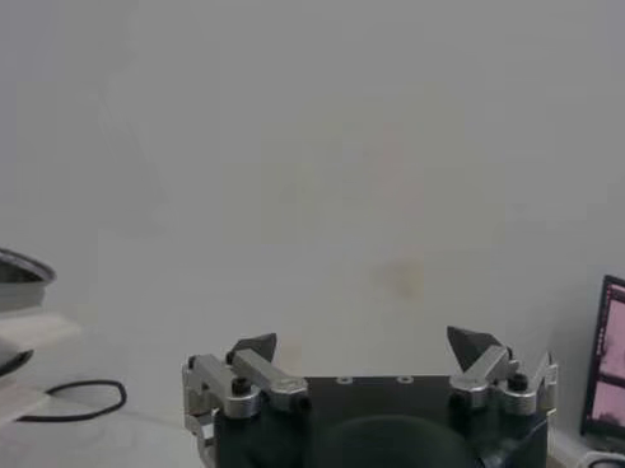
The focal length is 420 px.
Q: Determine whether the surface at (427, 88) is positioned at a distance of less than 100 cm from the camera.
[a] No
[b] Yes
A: b
